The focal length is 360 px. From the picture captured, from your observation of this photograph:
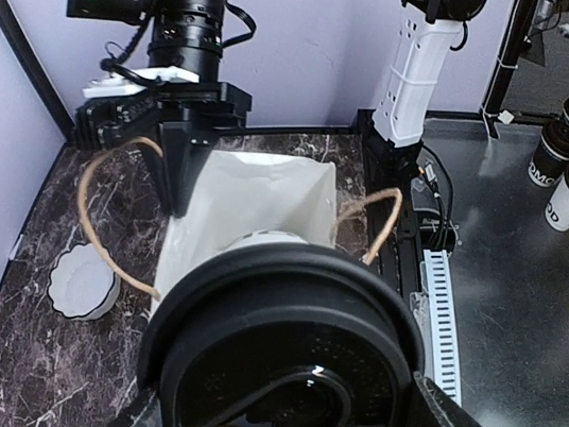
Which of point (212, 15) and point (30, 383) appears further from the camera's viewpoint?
point (30, 383)

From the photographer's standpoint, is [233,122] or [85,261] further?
[85,261]

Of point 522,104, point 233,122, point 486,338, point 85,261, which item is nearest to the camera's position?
point 233,122

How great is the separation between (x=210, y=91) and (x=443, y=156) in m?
0.555

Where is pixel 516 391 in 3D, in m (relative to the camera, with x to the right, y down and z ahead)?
(0.334, 0.257, 0.408)

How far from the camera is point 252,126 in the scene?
821 mm

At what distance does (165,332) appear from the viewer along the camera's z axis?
0.092 metres

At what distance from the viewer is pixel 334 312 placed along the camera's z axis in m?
0.082

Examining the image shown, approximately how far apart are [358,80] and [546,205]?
0.450 metres

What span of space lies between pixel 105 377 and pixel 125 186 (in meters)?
0.376

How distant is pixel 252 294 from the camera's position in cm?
8.7

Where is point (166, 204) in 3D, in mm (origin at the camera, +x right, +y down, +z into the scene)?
(-91, -7, 271)

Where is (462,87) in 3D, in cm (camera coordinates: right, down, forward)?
(37.1, -26.1, 66.7)

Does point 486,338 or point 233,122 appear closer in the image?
point 233,122

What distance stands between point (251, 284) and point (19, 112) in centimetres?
85.0

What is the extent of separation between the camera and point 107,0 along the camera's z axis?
0.205m

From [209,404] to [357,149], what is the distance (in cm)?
64.9

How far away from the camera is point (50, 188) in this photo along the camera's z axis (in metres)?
0.710

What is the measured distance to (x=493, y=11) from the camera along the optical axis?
51.4cm

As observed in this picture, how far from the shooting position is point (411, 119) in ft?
1.483

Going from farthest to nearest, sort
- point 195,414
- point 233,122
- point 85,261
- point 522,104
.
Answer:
point 522,104, point 85,261, point 233,122, point 195,414

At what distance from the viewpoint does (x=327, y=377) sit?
83mm

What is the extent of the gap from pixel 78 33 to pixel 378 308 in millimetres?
807
